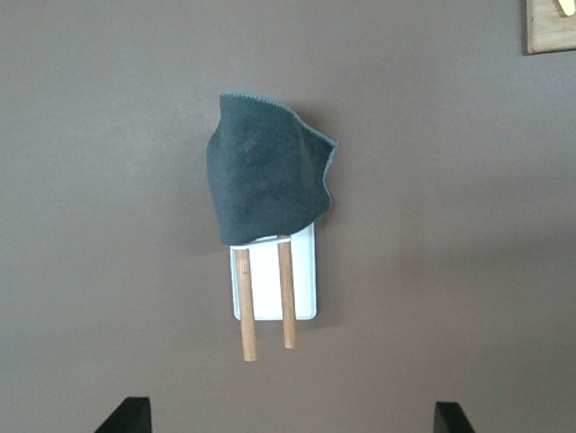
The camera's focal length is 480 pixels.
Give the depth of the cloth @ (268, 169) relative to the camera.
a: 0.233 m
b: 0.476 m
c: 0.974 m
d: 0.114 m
b
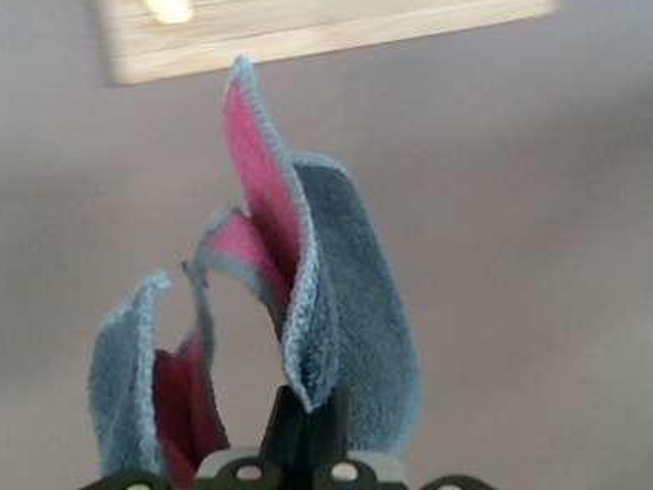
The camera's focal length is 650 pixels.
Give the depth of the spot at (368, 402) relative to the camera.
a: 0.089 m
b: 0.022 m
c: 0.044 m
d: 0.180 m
d
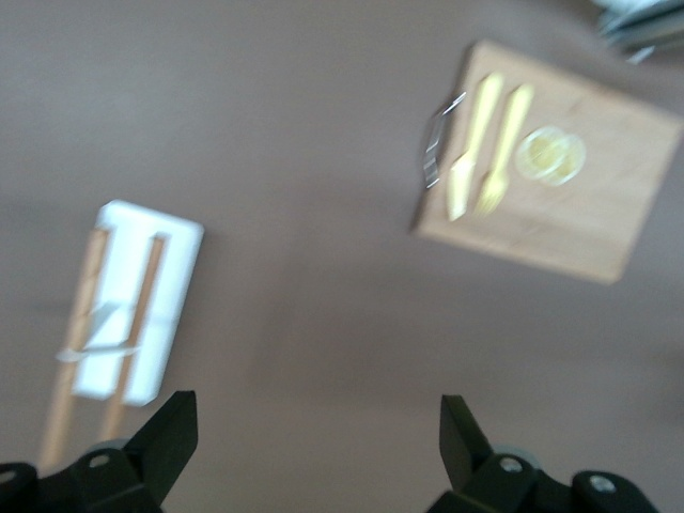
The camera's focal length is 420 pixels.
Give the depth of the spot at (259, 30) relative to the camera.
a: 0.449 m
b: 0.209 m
a
